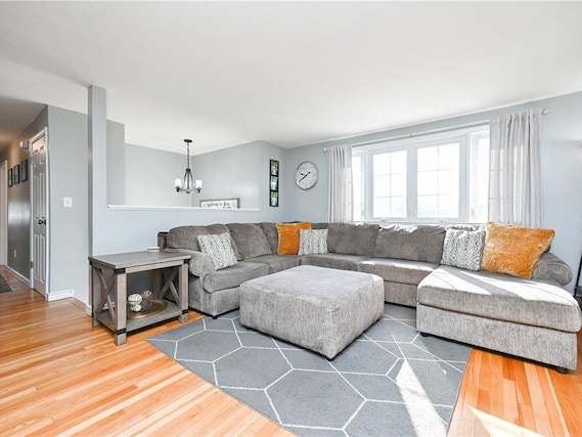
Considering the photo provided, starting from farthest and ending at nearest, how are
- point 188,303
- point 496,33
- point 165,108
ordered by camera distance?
1. point 165,108
2. point 188,303
3. point 496,33

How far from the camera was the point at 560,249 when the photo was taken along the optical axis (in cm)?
276

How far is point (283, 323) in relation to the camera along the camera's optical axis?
2.09 m

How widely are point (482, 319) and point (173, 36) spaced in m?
3.02

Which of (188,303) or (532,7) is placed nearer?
(532,7)

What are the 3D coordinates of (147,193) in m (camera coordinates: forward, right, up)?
(5.62, -2.86, 0.50)

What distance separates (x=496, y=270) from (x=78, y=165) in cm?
482

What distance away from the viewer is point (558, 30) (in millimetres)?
1764

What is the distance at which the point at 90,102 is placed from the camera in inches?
109

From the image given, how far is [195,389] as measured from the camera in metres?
1.60

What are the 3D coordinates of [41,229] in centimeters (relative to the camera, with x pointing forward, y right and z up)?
(350, -307, -14)

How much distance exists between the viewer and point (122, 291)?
7.22ft

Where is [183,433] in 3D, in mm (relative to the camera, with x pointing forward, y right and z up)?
(1281, -492, -990)

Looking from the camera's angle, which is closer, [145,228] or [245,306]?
[245,306]

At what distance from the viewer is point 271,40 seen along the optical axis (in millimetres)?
1978

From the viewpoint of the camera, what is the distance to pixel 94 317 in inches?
98.8

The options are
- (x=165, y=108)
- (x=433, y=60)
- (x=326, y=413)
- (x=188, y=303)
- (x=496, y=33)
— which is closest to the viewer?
(x=326, y=413)

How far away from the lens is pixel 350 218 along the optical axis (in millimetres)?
4266

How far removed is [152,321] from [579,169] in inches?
171

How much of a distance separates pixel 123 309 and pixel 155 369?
63 cm

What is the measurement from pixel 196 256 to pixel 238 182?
261 centimetres

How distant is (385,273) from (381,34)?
7.40ft
